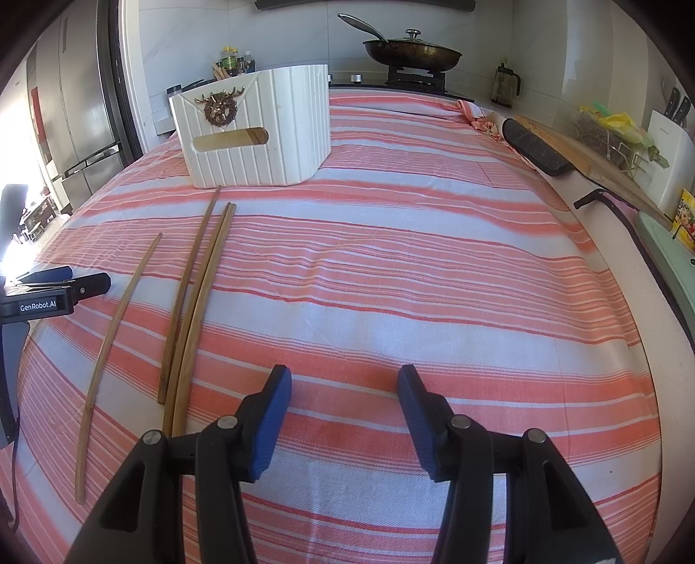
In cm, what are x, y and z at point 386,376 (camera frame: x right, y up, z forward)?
(2.1, -3.7, 12.4)

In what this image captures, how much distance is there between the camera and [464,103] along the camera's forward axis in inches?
17.09

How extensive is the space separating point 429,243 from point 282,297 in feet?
0.365

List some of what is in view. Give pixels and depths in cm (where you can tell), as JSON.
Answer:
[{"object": "lidded pan", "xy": [413, 52]}, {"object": "longer chopstick", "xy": [194, 292], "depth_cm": 15.9}]

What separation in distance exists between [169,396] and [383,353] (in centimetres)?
11.7

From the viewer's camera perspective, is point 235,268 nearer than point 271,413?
No

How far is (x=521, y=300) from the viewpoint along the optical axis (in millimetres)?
149

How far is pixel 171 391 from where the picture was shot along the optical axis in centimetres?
11.5

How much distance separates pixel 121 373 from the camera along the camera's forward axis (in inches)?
4.66

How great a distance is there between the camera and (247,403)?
0.281ft

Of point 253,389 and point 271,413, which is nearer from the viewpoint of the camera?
point 271,413

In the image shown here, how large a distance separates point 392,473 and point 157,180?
456 millimetres

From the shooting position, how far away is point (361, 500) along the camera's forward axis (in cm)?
8.7

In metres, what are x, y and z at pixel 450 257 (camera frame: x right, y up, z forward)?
(0.076, 0.030, 0.176)

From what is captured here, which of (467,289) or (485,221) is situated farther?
(485,221)

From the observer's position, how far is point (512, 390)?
4.44 inches

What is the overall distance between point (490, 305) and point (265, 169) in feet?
0.772

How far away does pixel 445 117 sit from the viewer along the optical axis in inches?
18.59
